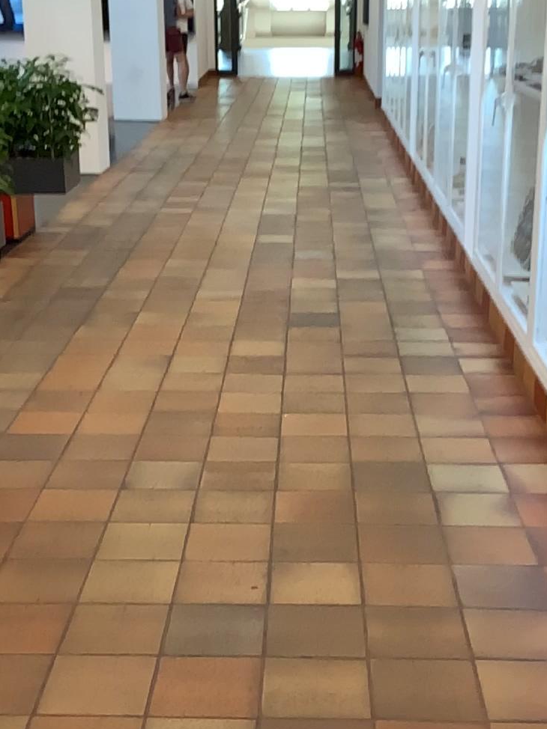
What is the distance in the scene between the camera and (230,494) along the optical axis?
3.82 meters

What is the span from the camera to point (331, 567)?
3.36 metres

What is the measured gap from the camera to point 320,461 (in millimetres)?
4070

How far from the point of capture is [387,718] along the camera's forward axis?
105 inches

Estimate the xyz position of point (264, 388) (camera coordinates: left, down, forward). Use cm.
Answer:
(4, 9, 472)

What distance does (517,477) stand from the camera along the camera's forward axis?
3.92 m

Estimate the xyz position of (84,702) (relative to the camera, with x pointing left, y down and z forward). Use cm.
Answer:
(43, 76, 273)

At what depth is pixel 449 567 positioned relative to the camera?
335 cm

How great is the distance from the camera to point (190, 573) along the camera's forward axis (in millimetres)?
3329

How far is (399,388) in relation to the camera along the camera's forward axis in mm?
4704

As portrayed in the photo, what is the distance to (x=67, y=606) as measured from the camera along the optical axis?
10.3 ft
